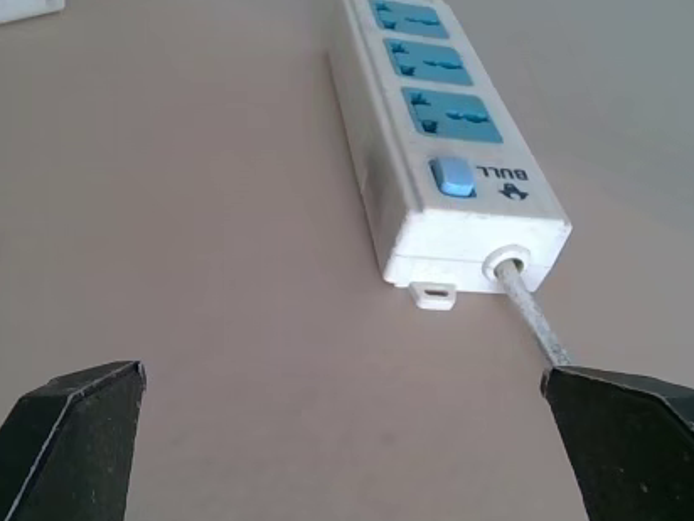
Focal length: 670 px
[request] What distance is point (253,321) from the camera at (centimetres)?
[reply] 22.3cm
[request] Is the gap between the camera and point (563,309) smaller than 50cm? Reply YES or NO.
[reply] YES
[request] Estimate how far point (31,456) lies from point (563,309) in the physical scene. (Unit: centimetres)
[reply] 23.4cm
